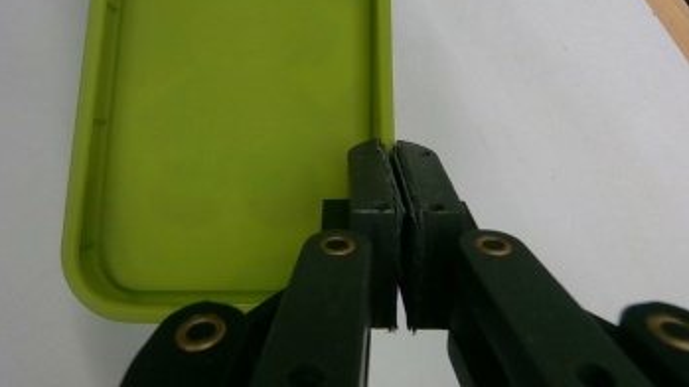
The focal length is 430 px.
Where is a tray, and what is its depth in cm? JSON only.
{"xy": [235, 76], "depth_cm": 9.8}
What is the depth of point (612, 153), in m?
0.275
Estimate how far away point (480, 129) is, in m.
0.247
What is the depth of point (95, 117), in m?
0.090
